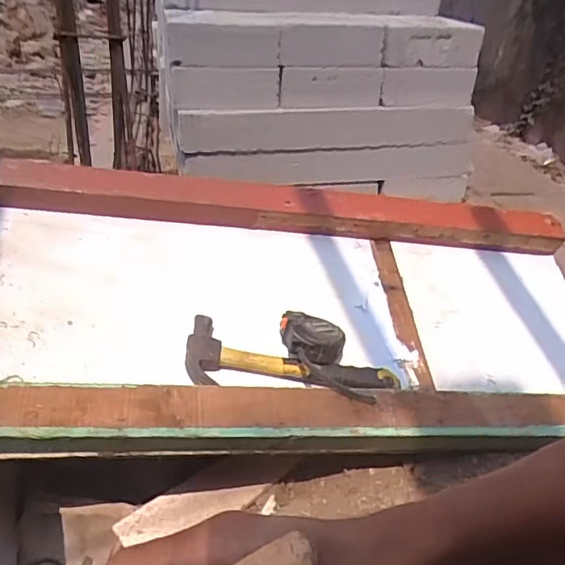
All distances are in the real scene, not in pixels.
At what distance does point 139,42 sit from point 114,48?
1.28 meters

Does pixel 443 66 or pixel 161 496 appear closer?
pixel 161 496

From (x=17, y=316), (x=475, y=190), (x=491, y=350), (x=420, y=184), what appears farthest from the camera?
(x=475, y=190)

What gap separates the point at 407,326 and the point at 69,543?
50.4 centimetres

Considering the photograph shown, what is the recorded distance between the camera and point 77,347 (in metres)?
0.63

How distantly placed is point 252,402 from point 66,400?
184 millimetres

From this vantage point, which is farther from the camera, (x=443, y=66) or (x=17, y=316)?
(x=443, y=66)

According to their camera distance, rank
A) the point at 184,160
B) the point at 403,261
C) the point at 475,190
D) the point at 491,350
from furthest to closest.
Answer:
the point at 475,190 > the point at 184,160 > the point at 403,261 > the point at 491,350

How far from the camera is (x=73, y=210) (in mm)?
742

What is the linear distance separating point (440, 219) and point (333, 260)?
187 mm

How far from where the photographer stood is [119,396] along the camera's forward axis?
1.788ft

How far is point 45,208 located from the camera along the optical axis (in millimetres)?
739

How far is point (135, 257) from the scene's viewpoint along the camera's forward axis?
28.61 inches

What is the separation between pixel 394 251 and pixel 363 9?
604 millimetres

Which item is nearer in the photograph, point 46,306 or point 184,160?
point 46,306

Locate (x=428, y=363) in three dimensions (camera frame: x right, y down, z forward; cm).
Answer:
(18.9, 10.5, 70.8)

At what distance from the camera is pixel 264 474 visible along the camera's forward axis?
2.218 feet

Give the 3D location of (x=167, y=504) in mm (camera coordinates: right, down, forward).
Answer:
(-140, 269, 662)

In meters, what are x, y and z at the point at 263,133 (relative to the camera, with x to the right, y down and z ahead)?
(-0.036, -0.286, 1.046)

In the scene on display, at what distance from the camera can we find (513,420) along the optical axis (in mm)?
627

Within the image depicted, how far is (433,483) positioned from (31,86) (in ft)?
6.42

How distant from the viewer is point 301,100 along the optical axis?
3.463 feet

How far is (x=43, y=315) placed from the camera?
63.3 cm
